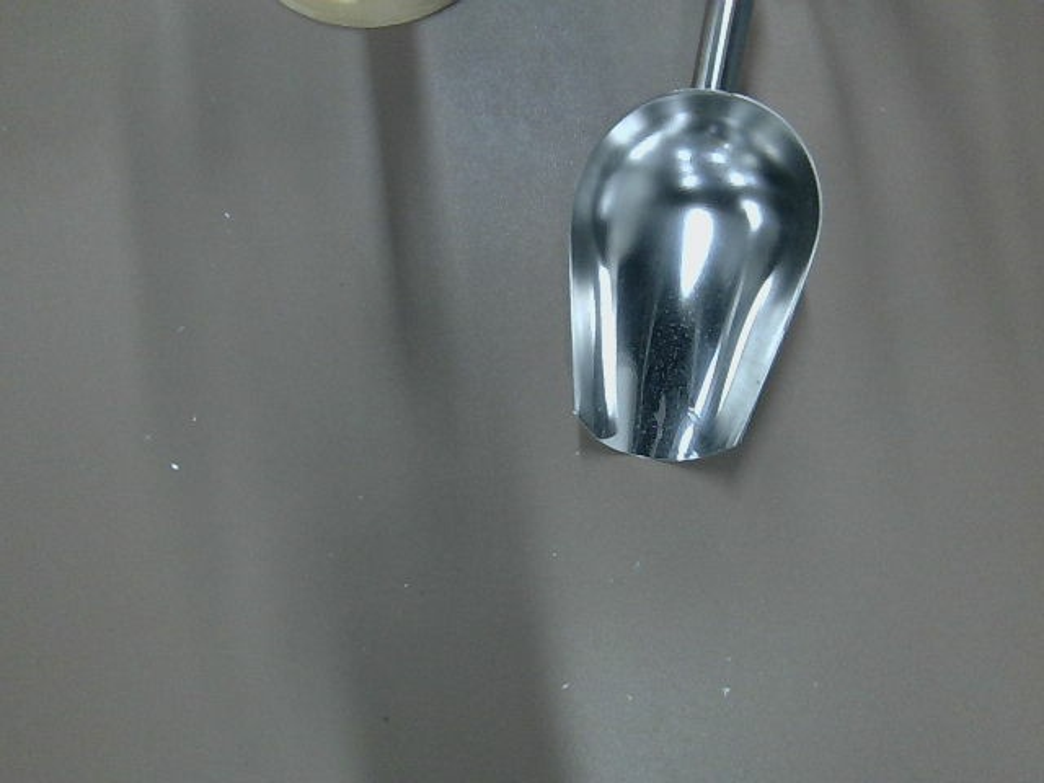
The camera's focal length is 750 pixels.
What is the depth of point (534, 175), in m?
0.344
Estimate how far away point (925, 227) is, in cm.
32.7
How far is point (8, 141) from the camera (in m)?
0.365
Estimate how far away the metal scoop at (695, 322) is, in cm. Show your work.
Physical span: about 15.4 cm
Edges: (695, 77), (695, 457)
Span in the image = 457 - 77 = 380 px
Depth = focal length * physical span / span in the image = 750 * 15.4 / 380 = 30.4 cm
